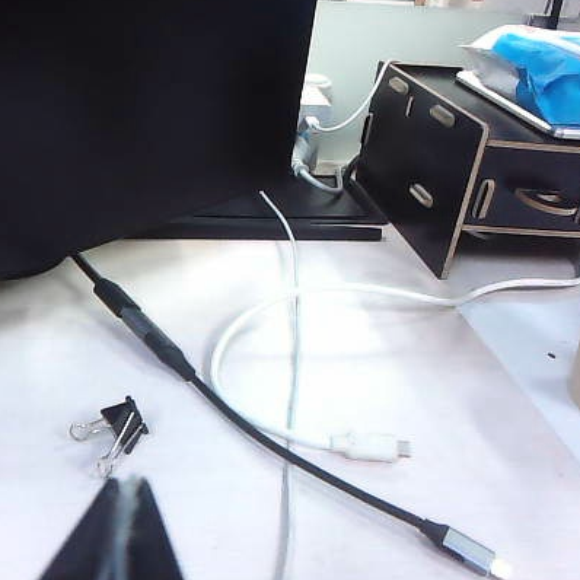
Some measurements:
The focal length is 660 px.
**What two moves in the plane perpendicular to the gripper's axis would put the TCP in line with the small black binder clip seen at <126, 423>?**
left: 25 mm, down: 151 mm

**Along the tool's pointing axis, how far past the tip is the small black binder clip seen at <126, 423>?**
about 167 mm

